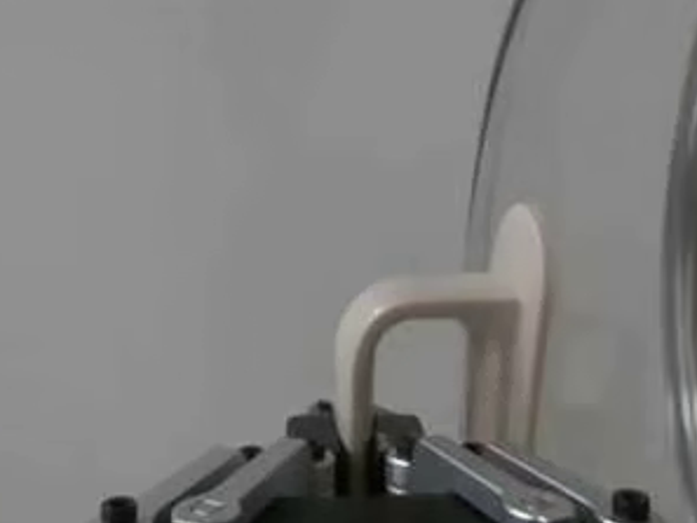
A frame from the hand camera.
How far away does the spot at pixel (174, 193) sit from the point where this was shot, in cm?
54.4 centimeters
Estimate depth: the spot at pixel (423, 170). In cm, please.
52.8 centimeters
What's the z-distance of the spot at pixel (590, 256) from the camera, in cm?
53.7 centimeters
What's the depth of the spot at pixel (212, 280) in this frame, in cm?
55.4 centimeters
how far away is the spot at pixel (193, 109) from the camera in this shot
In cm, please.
53.1 centimeters
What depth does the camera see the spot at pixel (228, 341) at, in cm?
56.2 centimeters
